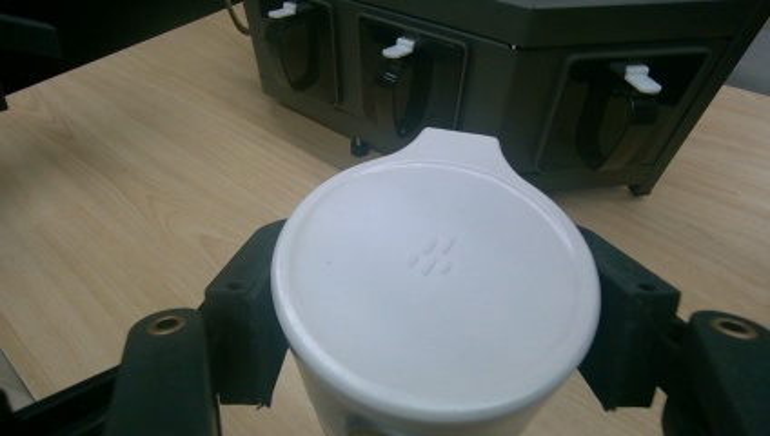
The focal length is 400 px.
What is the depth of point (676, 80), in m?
0.267
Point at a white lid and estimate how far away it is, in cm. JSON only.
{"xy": [436, 282], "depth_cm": 7.4}
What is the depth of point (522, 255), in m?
0.078
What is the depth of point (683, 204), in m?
0.351
